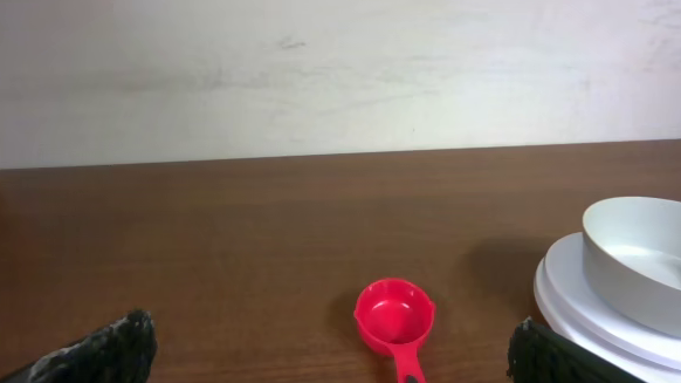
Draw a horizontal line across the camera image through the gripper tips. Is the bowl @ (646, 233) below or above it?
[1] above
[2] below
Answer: [1]
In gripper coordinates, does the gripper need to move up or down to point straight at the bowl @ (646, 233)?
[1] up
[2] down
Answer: [2]
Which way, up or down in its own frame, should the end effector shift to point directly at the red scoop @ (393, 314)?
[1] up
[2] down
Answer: [2]
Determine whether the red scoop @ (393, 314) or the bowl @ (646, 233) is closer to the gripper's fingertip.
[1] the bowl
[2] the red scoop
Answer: [2]
